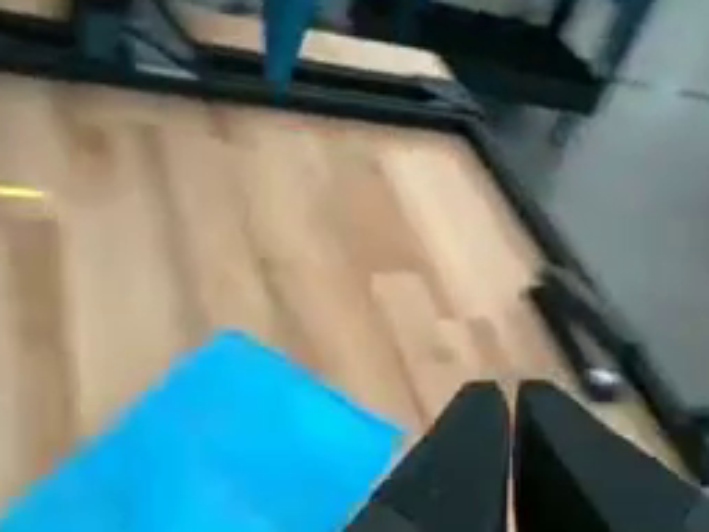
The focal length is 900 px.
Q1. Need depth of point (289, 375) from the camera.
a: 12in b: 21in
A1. b: 21in

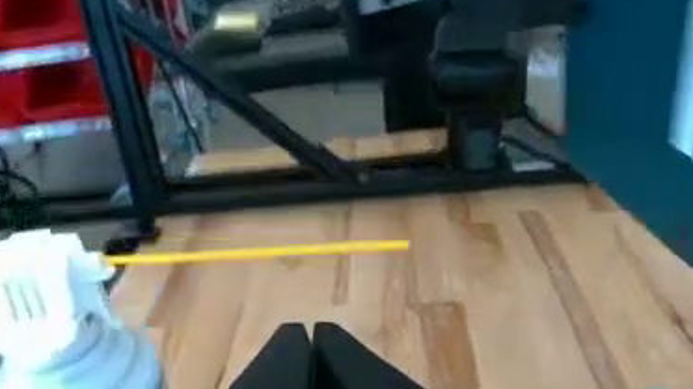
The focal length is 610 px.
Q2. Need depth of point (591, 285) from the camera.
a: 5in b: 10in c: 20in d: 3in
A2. c: 20in

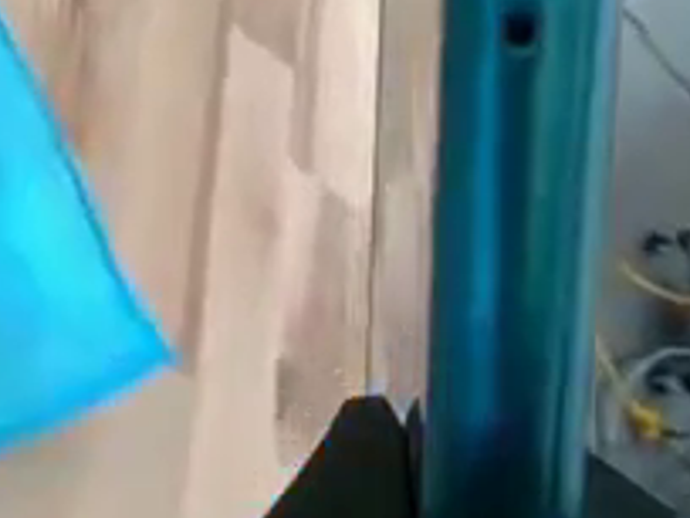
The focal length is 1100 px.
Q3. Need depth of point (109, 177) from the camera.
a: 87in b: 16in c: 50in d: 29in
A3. b: 16in

